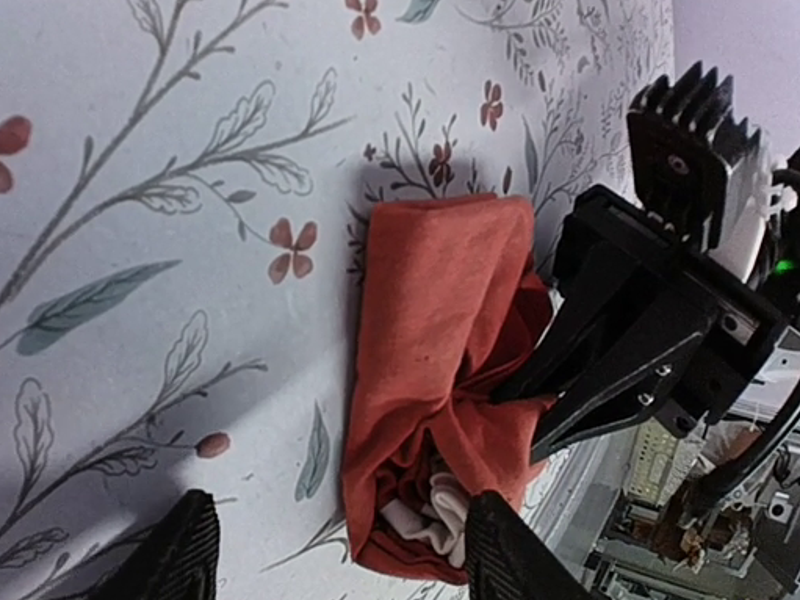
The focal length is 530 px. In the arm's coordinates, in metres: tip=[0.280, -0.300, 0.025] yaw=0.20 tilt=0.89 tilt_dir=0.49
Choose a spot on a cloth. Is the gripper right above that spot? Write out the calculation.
Cloth: pixel (456, 312)
Going straight down, the gripper lands at: (260, 469)
Offset right in the image ~ 0.050 m
Offset up in the image ~ 0.027 m
Image right, in the arm's axes = (cos(yaw), sin(yaw)) = (cos(0.20), sin(0.20)) = (0.980, 0.199)
Image up, in the arm's axes = (-sin(yaw), cos(yaw)) = (-0.199, 0.980)
Move = offset right * image right + offset up * image up = 0.050 * (0.980, 0.199) + 0.027 * (-0.199, 0.980) = (0.044, 0.036) m
Target = tip + move = (0.280, -0.300) + (0.044, 0.036) = (0.324, -0.264) m
Distance to move = sqrt(0.044**2 + 0.036**2) = 0.057 m
Lined up (within 0.02 m)? 0.057 >= 0.02, so no
